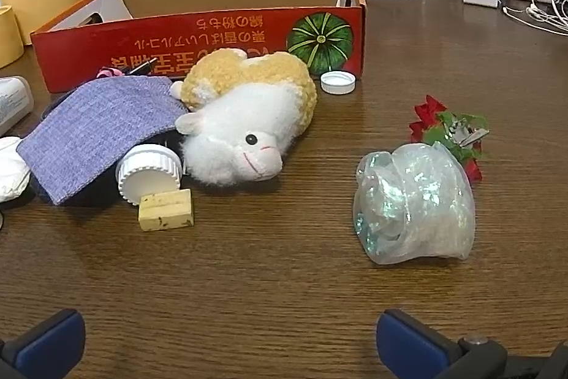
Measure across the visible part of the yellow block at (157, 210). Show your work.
Actual span: about 3.1 cm
Edges: (138, 213), (191, 207)
Apparent span = sqrt((191 - 138)^2 + (213 - 207)^2) = 53 px
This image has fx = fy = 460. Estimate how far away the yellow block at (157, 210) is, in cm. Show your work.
Depth = focal length * actual span / apparent span = 460 * 3.1 / 53 = 26.9 cm
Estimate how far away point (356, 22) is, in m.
0.36
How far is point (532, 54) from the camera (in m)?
0.43
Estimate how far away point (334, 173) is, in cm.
29.0
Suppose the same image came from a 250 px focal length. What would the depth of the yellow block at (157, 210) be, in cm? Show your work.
Depth = focal length * actual span / apparent span = 250 * 3.1 / 53 = 14.6 cm
